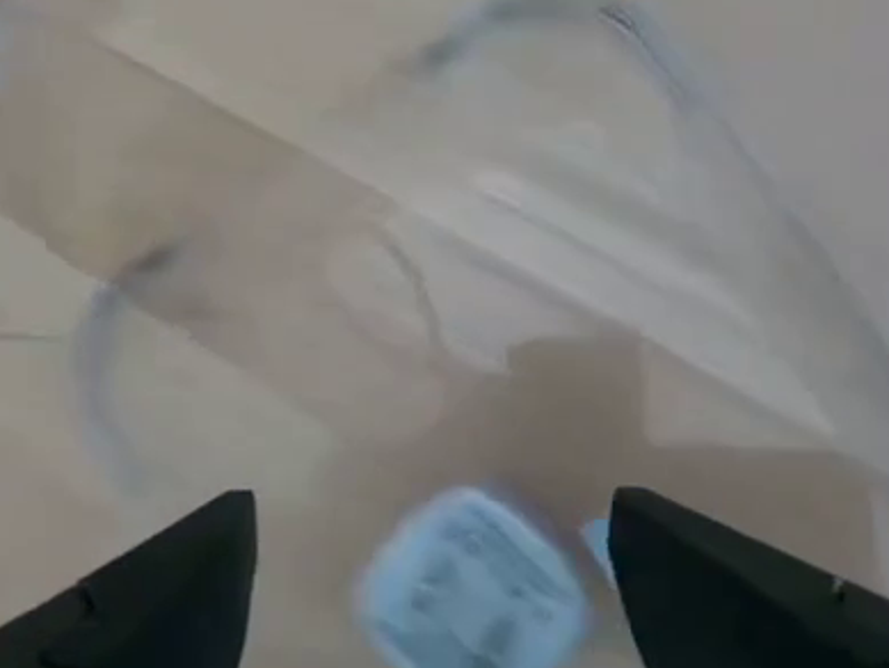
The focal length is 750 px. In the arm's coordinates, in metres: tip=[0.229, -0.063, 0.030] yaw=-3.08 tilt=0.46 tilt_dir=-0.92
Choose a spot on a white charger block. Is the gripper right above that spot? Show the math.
White charger block: at (469, 602)
Where the gripper would land: (448, 518)
Gap right in the picture: about 0.003 m
Gap up in the picture: about -0.012 m
Picture right, in the arm's axes = (cos(yaw), sin(yaw)) = (cos(-3.08), sin(-3.08)) = (-0.998, -0.062)
Picture up, in the arm's axes = (-sin(yaw), cos(yaw)) = (0.062, -0.998)
Move = gap right * picture right + gap up * picture up = 0.003 * (-0.998, -0.062) + (-0.012) * (0.062, -0.998) = (-0.004, 0.012) m
New position = tip + move = (0.229, -0.063) + (-0.004, 0.012) = (0.225, -0.051) m
Distance to move = sqrt((-0.004)^2 + 0.012^2) = 0.013 m
Lined up (within 0.02 m)? 0.013 < 0.02, so yes
